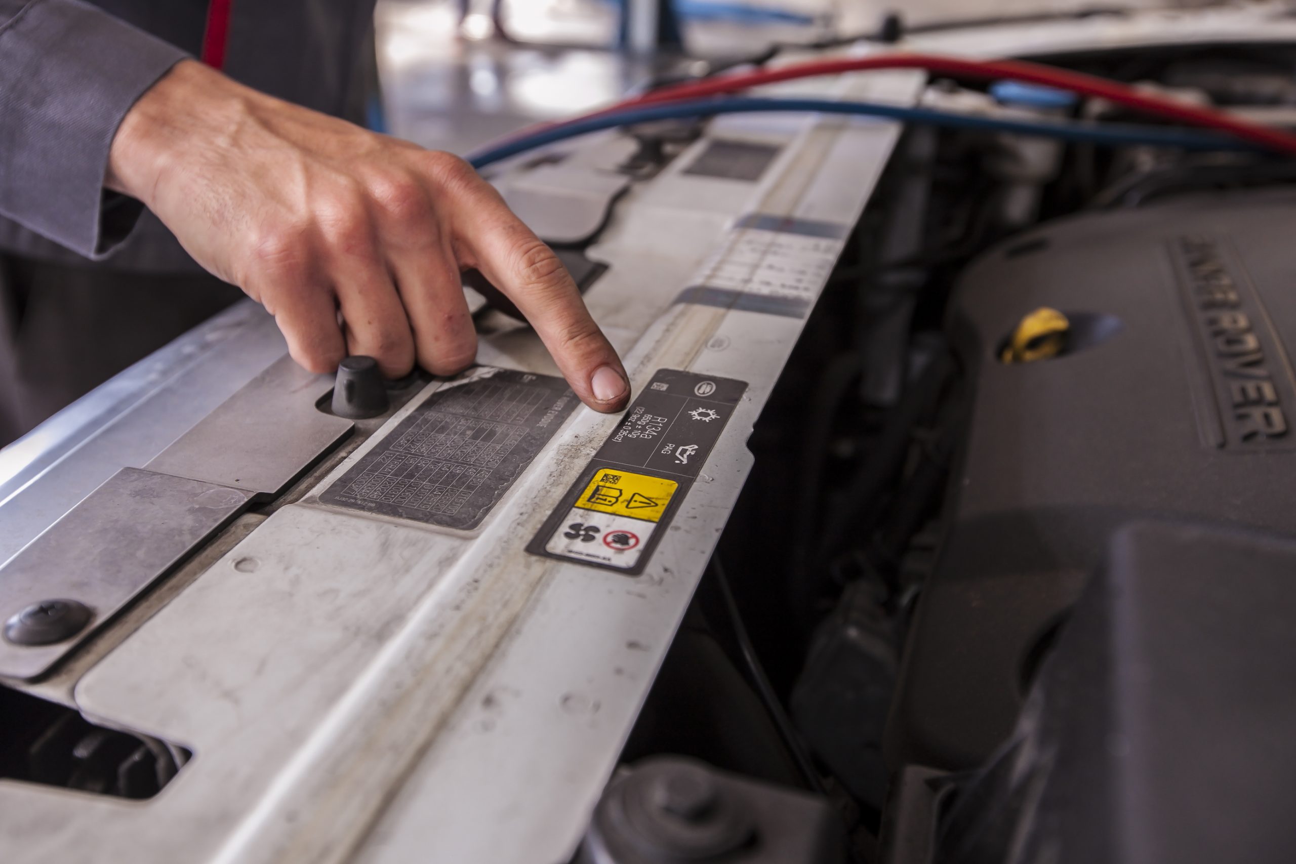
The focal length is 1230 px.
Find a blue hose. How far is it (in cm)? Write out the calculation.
Position in the image: (876, 110)
Endpoints: (475, 156), (1252, 149)
Size in the image = √((1252 - 475)² + (156 - 149)²) = 777 px
True size ≈ 39.1 cm
Depth = focal length · true size / size in the image = 1230 · 39.1 / 777 = 61.9 cm
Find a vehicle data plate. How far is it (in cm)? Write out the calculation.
Position in the image: (457, 450)
Endpoints: (323, 501), (569, 390)
Size in the image = √((569 - 323)² + (501 - 390)²) = 270 px
True size ≈ 8.3 cm
Depth = focal length · true size / size in the image = 1230 · 8.3 / 270 = 37.8 cm
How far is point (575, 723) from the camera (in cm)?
28.8
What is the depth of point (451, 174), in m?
0.420
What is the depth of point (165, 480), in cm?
36.4
